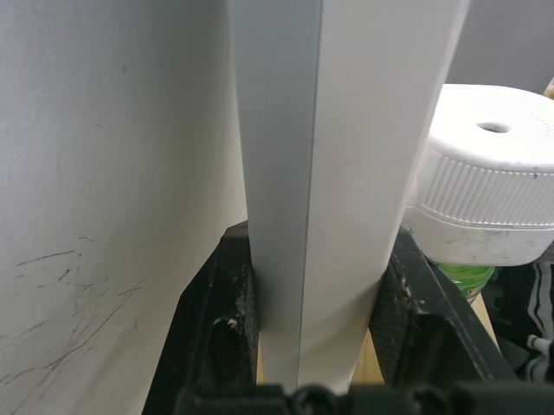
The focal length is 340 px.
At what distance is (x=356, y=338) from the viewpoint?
8.1 cm

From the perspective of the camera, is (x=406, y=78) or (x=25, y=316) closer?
(x=406, y=78)

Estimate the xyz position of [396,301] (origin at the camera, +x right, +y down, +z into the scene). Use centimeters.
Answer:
(2.2, 1.8, 6.4)

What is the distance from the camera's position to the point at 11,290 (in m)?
0.067

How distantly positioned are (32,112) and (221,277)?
0.046 m

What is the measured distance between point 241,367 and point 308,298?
0.018 meters

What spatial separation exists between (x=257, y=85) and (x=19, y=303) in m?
0.065

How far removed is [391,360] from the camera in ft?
0.216

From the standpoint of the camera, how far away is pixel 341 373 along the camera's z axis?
9.1cm

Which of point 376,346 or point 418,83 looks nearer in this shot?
point 418,83

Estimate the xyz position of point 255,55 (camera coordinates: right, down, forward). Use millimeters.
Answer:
(-3, -22, 50)

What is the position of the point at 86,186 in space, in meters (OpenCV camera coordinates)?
(-0.043, -0.005, 0.076)

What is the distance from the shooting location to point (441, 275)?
0.217ft

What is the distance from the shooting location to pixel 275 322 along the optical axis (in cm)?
7.7

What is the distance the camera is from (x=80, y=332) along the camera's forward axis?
87 mm

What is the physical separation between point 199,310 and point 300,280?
2.0 centimetres

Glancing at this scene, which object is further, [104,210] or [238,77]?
[104,210]

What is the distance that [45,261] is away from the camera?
0.236ft

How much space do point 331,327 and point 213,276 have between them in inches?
1.17

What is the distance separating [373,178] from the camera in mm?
56
